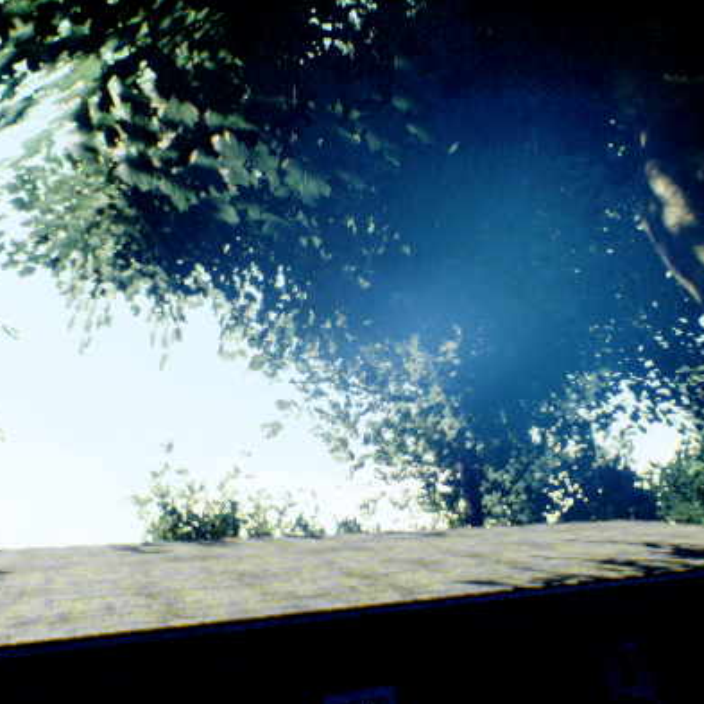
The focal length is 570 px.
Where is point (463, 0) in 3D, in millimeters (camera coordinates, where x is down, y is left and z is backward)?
(-3100, -984, -5068)

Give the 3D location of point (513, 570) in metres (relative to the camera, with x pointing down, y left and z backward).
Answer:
(3.52, -2.61, -9.18)

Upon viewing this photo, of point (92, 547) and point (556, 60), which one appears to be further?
point (92, 547)

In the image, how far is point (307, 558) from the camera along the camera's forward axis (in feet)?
33.9

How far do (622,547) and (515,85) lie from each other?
9.67m

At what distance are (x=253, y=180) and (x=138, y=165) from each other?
5.45ft

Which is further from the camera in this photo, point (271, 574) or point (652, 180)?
point (271, 574)

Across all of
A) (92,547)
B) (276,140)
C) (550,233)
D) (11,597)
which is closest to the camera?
(11,597)

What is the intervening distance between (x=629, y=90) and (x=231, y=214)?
5.72 m

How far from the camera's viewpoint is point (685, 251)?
17.5ft

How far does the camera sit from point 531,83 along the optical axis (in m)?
7.02

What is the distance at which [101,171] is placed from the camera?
9538 millimetres

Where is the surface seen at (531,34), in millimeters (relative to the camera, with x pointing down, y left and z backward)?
(-3585, -2029, -6474)

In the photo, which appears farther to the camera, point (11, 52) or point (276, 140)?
point (276, 140)

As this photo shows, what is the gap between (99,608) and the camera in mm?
6596

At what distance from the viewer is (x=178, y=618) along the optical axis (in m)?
6.15

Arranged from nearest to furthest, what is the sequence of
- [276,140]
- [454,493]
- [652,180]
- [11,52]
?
[11,52]
[652,180]
[276,140]
[454,493]

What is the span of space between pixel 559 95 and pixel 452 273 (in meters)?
3.50

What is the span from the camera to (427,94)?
5.61m

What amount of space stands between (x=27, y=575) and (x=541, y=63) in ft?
32.2

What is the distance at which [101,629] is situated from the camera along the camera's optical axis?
18.8 feet

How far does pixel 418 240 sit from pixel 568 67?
9.60 ft

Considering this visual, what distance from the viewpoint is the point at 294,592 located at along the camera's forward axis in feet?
24.6
